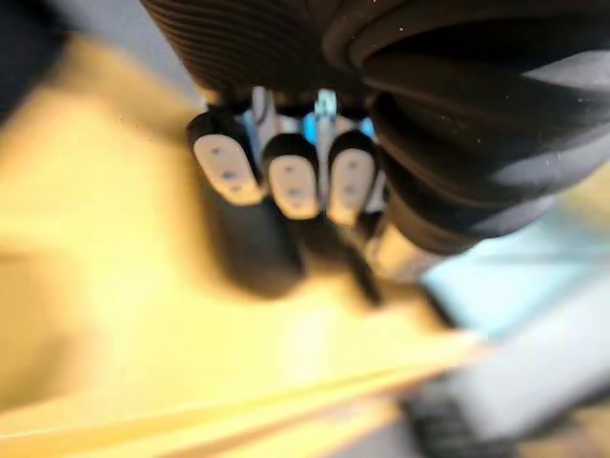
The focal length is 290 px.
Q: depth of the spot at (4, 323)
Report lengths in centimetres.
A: 9.6 cm
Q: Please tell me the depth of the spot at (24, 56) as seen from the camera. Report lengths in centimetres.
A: 19.5 cm
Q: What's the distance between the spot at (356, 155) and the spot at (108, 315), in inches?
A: 4.9 in
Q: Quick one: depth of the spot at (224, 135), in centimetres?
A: 8.6 cm
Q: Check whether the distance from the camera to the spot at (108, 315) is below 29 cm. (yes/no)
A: Yes
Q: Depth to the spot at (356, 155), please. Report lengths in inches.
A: 3.4 in
